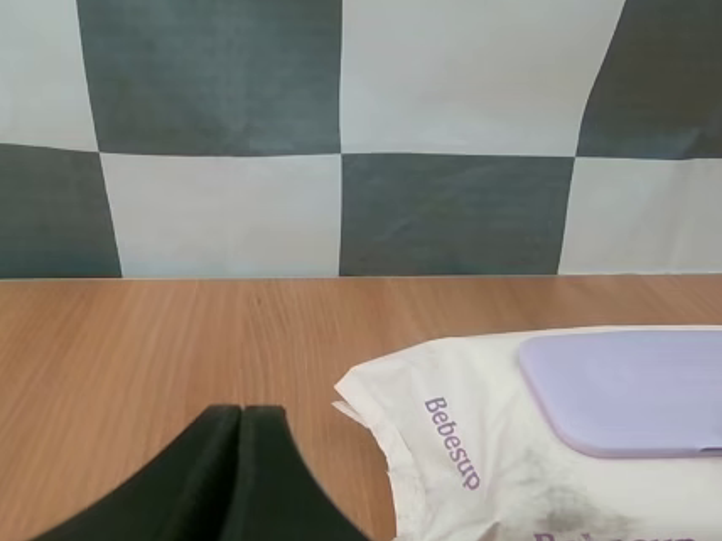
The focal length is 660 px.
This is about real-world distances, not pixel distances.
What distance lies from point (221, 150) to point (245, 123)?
0.91 inches

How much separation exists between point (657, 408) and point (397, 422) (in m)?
0.096

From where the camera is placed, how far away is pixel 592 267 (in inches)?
18.47

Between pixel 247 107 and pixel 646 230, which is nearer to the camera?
pixel 247 107

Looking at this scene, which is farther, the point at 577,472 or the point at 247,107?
the point at 247,107

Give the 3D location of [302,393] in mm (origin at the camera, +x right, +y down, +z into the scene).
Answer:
(-31, 64, 343)

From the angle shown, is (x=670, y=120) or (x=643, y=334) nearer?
(x=643, y=334)

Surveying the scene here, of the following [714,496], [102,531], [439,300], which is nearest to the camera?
[102,531]

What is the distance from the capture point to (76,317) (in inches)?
15.52

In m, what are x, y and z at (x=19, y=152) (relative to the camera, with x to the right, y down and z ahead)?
(-0.214, -0.074, 0.394)

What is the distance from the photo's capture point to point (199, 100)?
0.386m

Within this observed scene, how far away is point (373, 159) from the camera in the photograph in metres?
0.418

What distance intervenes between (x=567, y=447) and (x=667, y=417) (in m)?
0.036

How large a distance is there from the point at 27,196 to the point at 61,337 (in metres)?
0.102

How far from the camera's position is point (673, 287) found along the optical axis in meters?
0.454

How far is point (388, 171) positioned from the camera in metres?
0.424

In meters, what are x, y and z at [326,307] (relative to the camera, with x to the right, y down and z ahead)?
(-0.022, 0.023, 0.416)

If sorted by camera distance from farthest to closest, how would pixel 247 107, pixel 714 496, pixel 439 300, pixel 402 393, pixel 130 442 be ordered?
pixel 439 300 → pixel 247 107 → pixel 130 442 → pixel 402 393 → pixel 714 496

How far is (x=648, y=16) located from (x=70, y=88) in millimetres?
335

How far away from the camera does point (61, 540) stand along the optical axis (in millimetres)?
68

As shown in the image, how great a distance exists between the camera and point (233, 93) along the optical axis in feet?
1.269

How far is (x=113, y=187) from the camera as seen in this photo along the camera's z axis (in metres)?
0.410

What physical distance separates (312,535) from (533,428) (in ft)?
0.558
